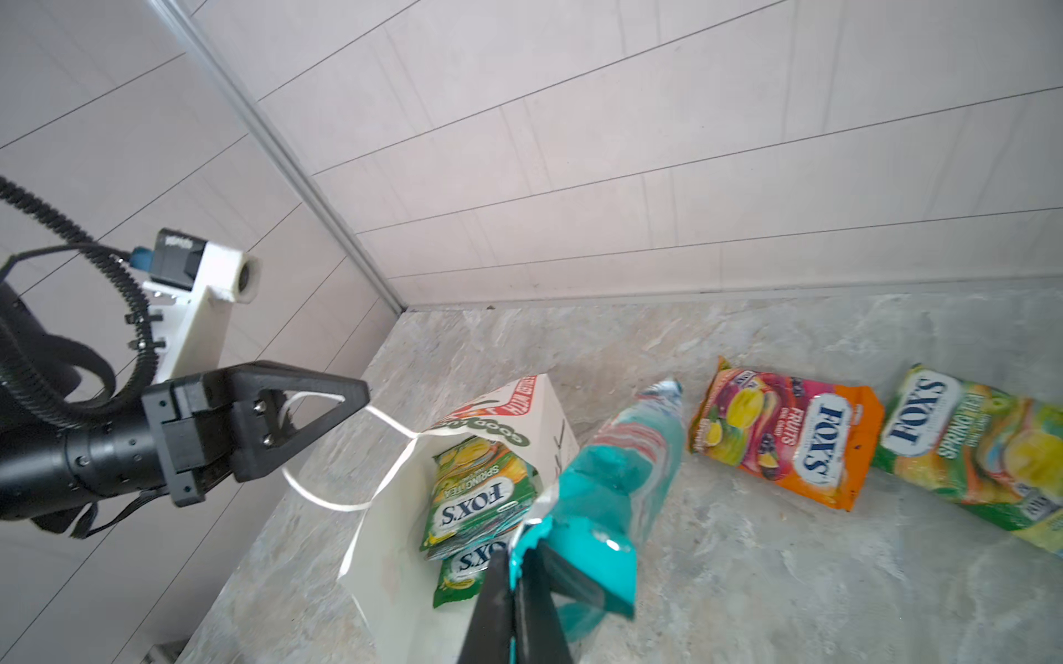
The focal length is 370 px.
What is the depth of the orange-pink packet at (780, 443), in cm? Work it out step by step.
Actual span ≈ 11.9 cm
Opposite edges: (766, 479), (806, 379)
Span in the image = sqrt((806 - 766)^2 + (479 - 379)^2) = 108 px
Distance from the camera = focal length * actual span / span in the image = 370 * 11.9 / 108 = 40.8 cm
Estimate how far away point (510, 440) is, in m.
0.325
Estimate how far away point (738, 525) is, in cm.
39.4
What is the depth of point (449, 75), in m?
0.516
